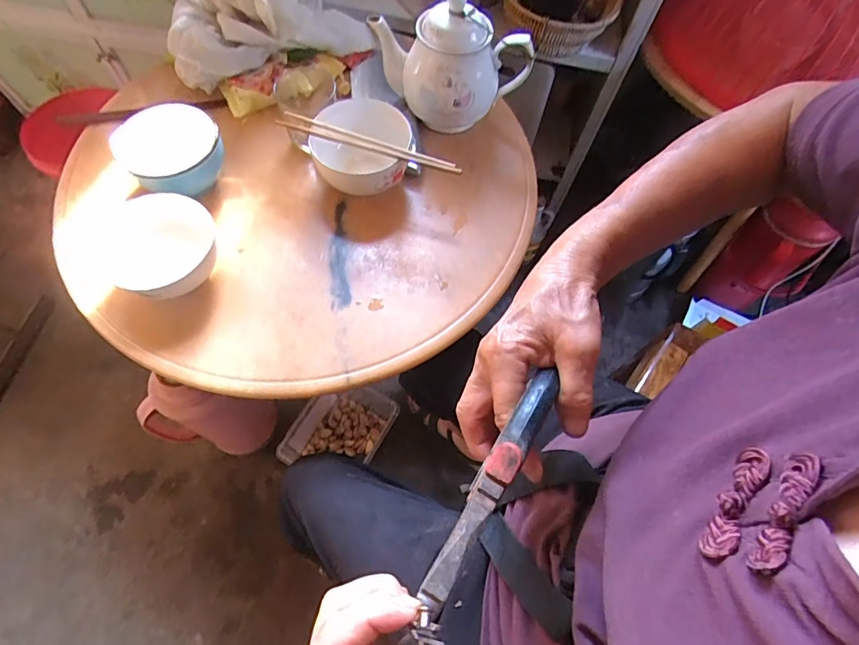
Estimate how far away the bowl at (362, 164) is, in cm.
57.2
